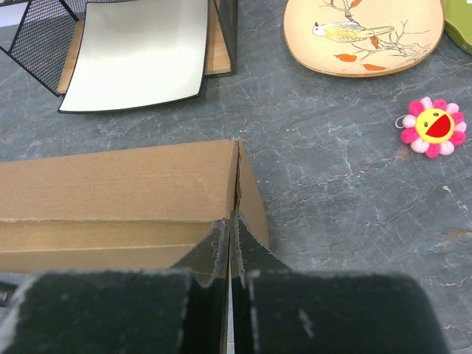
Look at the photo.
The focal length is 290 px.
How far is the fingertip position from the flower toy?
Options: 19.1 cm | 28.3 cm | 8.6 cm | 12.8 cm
28.3 cm
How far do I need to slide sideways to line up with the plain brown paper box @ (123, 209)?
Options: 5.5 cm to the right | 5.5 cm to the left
5.5 cm to the left
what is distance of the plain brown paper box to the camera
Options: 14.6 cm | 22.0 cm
14.6 cm
